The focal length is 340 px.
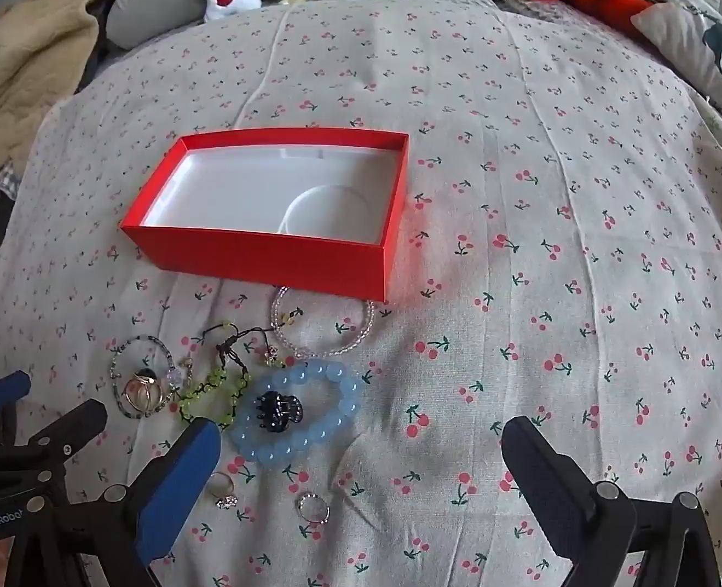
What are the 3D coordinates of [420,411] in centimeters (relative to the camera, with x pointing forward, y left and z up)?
(17.3, -3.3, -6.4)

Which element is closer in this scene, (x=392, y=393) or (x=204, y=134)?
(x=392, y=393)

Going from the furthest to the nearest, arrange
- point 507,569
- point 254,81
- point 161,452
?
1. point 254,81
2. point 161,452
3. point 507,569

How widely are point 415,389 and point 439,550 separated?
0.092 meters

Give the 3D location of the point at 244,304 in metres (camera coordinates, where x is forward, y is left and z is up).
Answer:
(0.213, 0.077, -0.006)

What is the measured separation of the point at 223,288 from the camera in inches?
8.71

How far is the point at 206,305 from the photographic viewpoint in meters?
0.217

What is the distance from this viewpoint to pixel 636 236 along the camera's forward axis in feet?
0.671

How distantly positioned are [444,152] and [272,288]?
172 millimetres

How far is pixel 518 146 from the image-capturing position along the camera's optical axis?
245 mm

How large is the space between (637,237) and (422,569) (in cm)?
28.3

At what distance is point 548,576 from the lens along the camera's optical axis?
0.371 ft

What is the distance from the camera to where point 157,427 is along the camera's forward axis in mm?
179

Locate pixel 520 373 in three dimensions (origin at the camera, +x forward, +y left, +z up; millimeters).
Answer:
(174, -92, -45)

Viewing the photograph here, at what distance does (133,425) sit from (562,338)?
28.9 cm

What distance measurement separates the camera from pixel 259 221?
0.199 meters

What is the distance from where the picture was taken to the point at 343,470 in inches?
6.34

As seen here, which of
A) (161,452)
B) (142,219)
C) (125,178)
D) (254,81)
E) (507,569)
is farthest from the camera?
(254,81)

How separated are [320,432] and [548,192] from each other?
240mm

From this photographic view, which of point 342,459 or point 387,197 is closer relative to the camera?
point 342,459

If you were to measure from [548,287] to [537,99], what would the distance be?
9.38 inches

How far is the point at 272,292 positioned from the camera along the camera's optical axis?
215 mm

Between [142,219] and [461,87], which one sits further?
[461,87]
